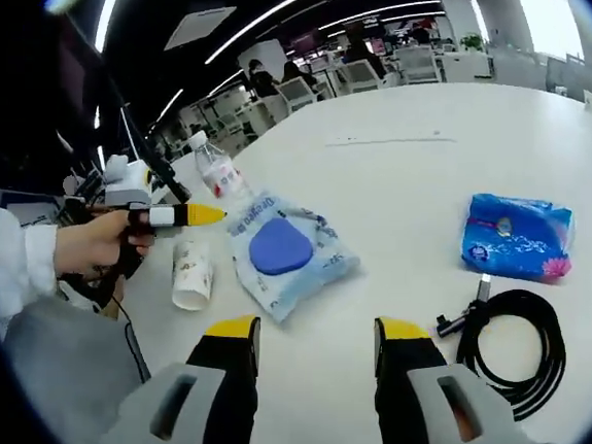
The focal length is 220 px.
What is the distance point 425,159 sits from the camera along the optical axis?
292 millimetres

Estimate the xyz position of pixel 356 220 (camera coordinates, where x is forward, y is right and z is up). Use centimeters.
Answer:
(26.3, 7.5, 0.1)

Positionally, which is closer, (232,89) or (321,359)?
(321,359)

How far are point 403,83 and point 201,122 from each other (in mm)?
4799

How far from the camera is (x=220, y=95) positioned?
4.782 metres

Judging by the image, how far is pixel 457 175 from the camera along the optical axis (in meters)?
0.234

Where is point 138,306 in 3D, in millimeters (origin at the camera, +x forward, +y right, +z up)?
(351, -344, -178)

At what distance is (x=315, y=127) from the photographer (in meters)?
0.652

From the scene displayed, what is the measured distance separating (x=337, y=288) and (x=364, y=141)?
0.337m

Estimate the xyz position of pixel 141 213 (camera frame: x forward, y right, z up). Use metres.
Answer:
(0.225, -0.197, 0.011)

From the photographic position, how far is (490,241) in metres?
0.144

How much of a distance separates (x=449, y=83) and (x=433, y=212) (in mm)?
783

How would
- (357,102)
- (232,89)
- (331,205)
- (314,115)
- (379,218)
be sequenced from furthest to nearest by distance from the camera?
(232,89)
(314,115)
(357,102)
(331,205)
(379,218)

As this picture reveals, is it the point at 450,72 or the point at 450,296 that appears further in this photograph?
the point at 450,72

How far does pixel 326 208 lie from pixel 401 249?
0.132m

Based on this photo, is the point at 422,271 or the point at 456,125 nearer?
the point at 422,271

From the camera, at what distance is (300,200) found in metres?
0.356

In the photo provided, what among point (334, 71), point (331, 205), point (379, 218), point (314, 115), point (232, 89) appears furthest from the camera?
point (232, 89)

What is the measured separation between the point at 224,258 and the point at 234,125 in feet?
15.891

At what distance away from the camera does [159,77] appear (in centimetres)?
333.4

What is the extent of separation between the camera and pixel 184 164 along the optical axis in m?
1.951

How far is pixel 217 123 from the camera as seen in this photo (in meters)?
4.852

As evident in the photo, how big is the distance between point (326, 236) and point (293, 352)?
134 mm
